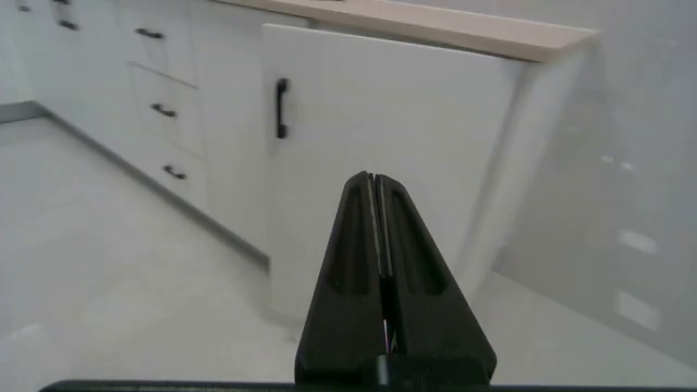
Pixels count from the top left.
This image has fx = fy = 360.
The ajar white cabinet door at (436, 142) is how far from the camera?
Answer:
about 58 cm
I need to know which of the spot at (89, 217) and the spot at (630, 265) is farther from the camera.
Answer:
the spot at (89, 217)
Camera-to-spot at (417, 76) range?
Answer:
about 56 cm
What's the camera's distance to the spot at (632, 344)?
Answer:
about 104 cm
